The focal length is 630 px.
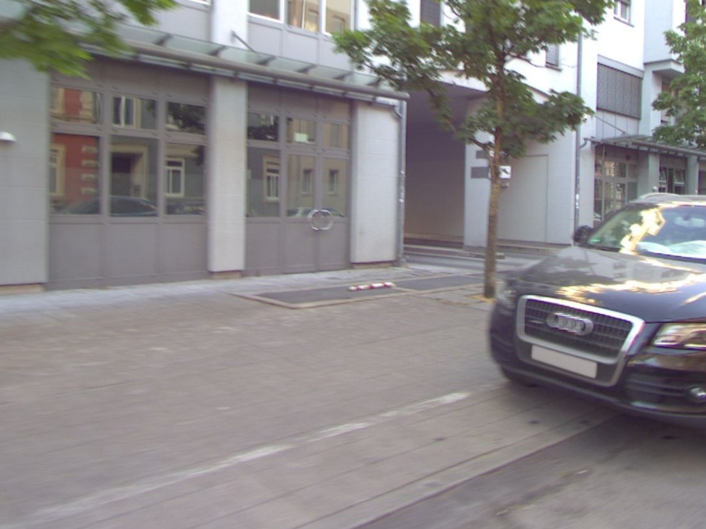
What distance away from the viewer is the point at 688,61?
18869 mm

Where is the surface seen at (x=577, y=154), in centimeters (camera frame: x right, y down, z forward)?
(687, -327, 1939)

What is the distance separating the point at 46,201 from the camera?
29.1 feet

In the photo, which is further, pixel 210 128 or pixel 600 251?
pixel 210 128

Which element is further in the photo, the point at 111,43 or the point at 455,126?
the point at 455,126

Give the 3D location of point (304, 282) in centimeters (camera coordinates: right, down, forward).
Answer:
(-82, 28, 1040)

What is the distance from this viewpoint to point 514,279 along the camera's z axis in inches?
187

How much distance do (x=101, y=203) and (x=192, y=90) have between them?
2436 millimetres

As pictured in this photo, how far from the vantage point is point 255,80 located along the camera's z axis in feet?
36.8

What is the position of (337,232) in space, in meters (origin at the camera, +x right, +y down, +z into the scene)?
(-0.32, -0.63, 12.89)

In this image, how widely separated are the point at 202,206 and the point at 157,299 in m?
2.72

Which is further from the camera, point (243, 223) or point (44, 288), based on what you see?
point (243, 223)

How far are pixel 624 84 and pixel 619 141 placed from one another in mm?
1920

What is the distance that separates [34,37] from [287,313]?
14.0 feet

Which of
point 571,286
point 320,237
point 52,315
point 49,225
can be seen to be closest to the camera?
point 571,286

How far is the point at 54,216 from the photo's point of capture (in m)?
9.08

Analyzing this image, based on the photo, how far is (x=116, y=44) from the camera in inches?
172

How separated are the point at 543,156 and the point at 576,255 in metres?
16.2

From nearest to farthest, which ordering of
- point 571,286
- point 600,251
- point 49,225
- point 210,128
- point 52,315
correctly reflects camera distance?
point 571,286
point 600,251
point 52,315
point 49,225
point 210,128

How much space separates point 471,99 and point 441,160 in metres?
6.18

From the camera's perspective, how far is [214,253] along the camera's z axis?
10.8 metres

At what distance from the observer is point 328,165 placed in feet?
49.7

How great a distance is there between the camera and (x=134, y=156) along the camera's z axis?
882 inches
